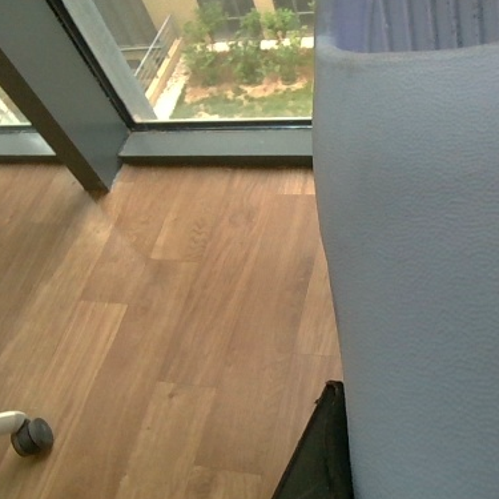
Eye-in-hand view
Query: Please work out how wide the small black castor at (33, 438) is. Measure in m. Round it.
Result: approximately 0.06 metres
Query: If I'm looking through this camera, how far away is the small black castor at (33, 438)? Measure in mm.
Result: approximately 758 millimetres
